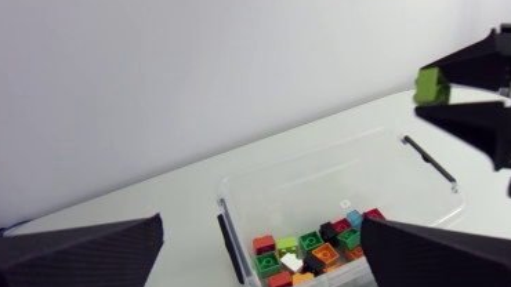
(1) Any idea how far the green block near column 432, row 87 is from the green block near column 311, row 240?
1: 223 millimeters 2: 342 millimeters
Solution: 2
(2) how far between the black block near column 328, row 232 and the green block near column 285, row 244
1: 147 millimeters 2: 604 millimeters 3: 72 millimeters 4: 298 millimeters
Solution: 3
